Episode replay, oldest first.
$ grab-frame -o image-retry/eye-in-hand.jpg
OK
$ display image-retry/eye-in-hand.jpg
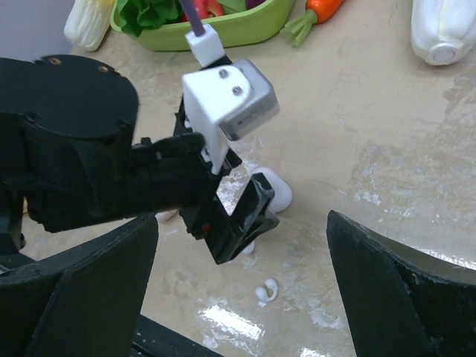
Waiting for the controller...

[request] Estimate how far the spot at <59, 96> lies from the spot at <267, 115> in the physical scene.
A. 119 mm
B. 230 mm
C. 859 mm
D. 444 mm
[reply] A
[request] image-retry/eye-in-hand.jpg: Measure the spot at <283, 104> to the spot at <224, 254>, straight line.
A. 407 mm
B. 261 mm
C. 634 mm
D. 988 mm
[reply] B
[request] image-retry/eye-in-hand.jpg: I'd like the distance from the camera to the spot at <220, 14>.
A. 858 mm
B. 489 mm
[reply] B
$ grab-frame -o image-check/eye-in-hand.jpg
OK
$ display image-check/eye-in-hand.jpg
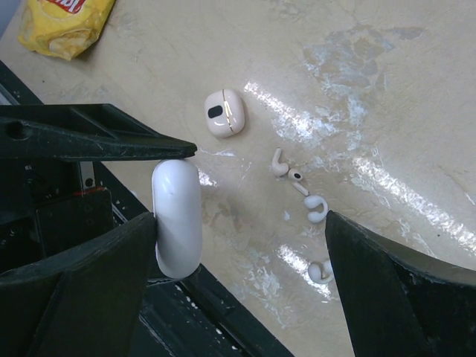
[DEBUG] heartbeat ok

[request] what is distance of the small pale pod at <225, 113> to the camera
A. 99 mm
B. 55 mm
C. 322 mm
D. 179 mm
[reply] C
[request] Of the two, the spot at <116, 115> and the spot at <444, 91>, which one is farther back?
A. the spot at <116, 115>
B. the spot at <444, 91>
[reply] B
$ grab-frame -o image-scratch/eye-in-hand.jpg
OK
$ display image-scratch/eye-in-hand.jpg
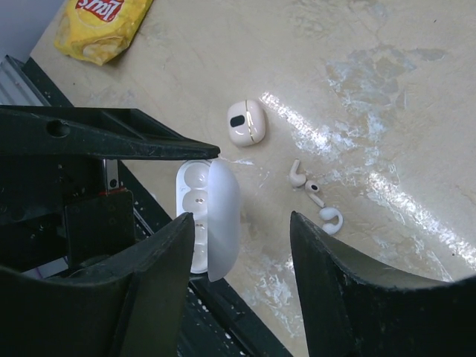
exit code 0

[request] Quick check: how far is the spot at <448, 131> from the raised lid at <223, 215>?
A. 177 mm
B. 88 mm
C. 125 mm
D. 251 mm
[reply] D
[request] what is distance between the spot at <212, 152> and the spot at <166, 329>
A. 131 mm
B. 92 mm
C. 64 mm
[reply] B
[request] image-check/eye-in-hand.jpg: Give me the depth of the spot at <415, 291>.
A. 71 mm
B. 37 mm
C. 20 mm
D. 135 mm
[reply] A
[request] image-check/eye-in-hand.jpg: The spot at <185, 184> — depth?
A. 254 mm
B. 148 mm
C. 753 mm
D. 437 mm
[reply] B
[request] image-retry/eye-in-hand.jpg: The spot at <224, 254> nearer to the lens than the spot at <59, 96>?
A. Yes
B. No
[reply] B
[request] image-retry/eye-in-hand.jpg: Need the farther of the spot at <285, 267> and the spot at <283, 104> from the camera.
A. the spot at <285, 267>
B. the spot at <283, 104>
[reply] B
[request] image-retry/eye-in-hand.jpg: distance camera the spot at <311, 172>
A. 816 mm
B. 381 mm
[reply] B
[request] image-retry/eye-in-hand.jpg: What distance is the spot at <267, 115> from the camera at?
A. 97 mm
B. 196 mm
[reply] B
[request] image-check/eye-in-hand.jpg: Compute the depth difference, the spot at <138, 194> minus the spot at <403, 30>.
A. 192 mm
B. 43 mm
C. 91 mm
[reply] C
